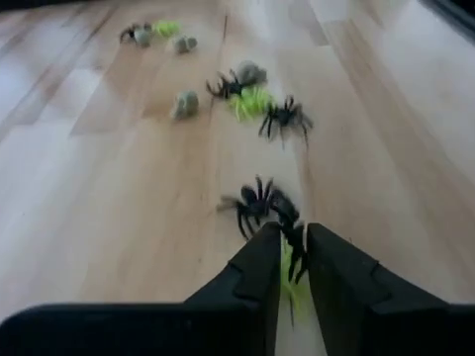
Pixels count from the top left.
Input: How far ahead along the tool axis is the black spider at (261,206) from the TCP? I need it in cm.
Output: 2.6 cm in the pointing direction.
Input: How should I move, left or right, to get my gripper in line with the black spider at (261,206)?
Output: It's left for the black spider at (261,206).
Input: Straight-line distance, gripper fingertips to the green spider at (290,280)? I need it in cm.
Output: Around 1.5 cm to the green spider at (290,280).
